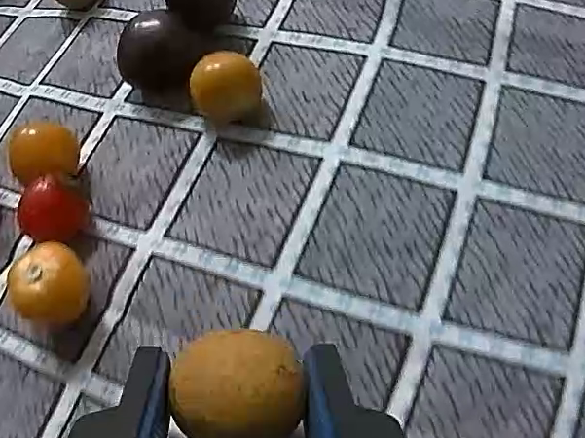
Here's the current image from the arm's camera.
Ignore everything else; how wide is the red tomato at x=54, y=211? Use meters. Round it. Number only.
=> 0.02
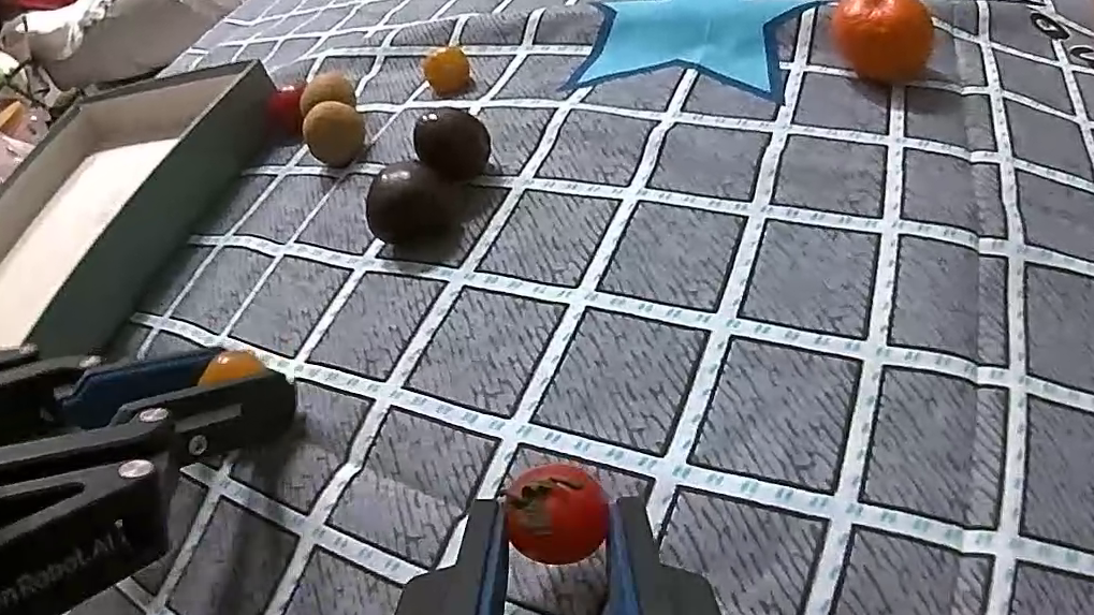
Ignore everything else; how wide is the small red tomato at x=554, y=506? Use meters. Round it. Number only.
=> 0.02
